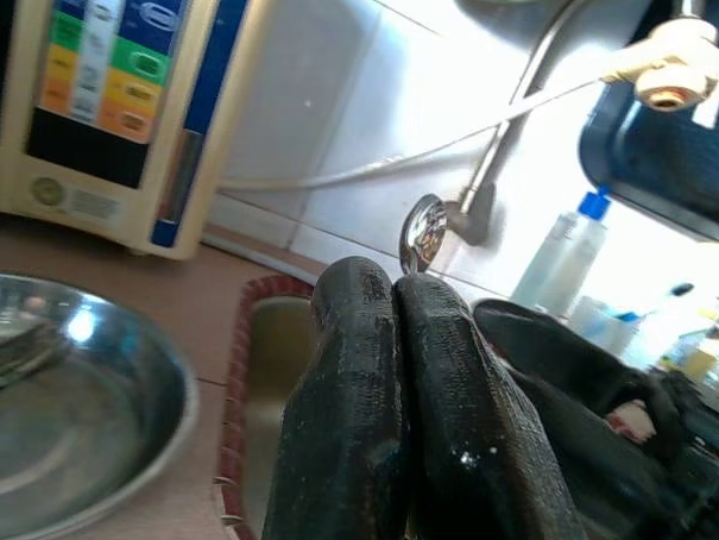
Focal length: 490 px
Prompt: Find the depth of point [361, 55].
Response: 49.4 centimetres.

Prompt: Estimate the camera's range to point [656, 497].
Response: 14.7 centimetres.

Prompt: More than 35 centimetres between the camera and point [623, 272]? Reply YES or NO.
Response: YES.

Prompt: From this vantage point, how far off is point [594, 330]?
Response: 60.6 centimetres.

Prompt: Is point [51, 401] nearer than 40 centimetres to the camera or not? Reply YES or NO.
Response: YES.

